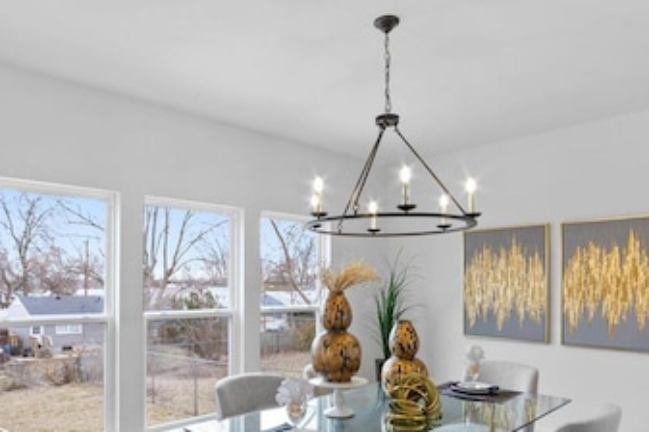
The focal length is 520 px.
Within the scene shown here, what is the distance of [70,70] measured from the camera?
319 centimetres

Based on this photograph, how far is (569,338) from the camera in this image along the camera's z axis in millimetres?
4161

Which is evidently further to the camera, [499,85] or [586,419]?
[499,85]

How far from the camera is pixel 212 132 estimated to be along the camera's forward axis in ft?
13.4

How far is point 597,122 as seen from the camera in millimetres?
4271

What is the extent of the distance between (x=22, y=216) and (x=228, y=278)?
157 cm

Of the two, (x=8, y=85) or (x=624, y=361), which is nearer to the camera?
(x=8, y=85)

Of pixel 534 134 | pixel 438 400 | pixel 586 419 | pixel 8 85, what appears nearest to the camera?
pixel 586 419

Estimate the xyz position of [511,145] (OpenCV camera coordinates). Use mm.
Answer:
(1612, -574, 4727)

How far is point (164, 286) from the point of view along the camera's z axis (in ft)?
12.3

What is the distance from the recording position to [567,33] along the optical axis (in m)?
2.87

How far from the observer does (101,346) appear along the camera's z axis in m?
3.36

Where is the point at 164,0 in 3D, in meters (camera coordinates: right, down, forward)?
(-0.74, -0.96, 2.47)

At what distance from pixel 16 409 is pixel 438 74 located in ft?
10.9

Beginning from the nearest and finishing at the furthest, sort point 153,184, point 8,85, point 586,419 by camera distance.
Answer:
point 586,419 → point 8,85 → point 153,184

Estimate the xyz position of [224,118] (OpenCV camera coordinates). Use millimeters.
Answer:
(-780, -717, 4065)

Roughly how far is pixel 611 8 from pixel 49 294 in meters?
3.47

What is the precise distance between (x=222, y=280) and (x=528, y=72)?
260 cm

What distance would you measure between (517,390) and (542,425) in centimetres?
166

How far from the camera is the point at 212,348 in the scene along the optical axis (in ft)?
13.0

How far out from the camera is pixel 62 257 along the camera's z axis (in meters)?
3.29

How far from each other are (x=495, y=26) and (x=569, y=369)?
9.21ft

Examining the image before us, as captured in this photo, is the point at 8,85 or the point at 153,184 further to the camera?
the point at 153,184
